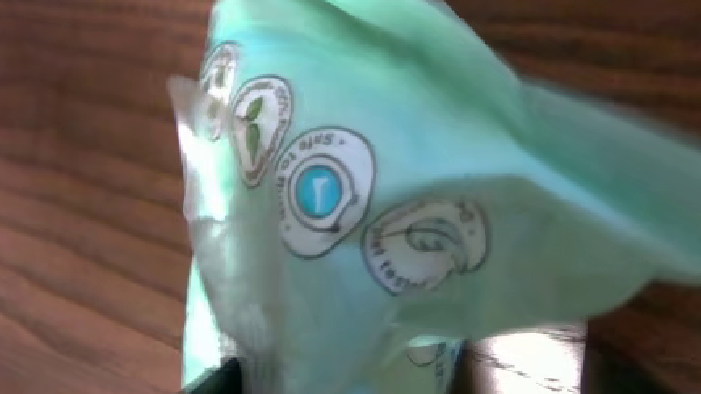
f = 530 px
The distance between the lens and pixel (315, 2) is 0.093 metres.
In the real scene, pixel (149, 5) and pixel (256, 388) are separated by 0.087 metres, point to point.
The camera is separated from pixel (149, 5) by 0.121 metres.
